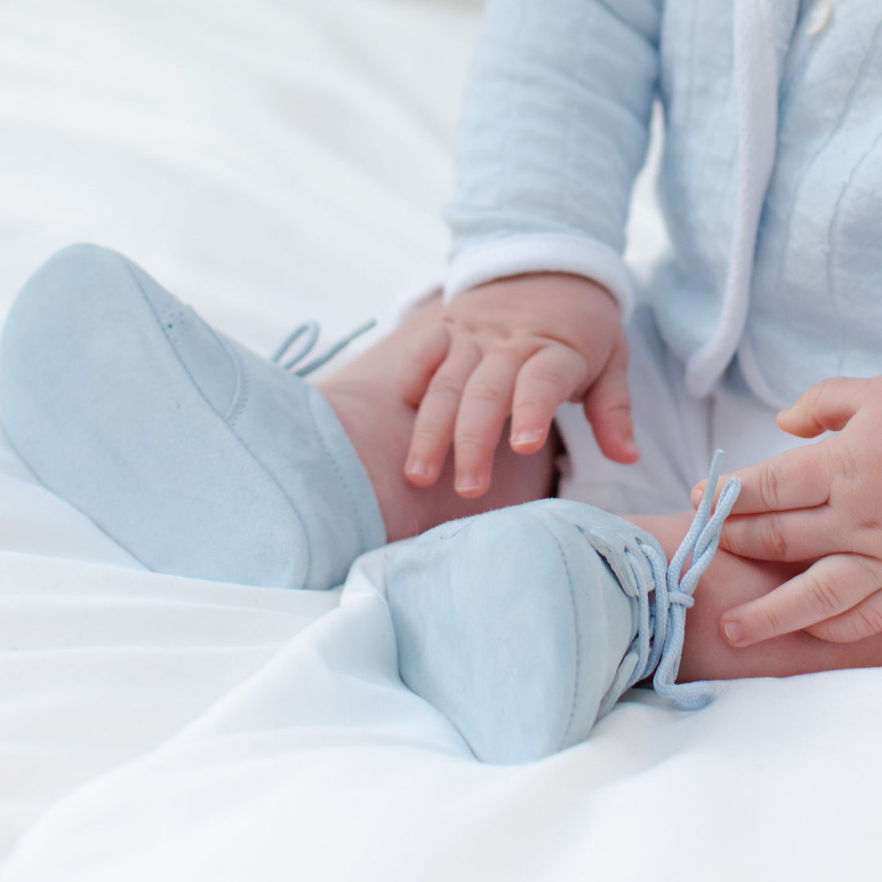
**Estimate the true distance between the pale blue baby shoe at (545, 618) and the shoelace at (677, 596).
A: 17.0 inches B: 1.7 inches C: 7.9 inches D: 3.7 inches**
B

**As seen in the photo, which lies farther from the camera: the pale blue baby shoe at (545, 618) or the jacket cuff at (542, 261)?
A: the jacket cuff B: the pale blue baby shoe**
A

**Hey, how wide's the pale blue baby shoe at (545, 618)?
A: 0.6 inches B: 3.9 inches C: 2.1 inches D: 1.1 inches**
C

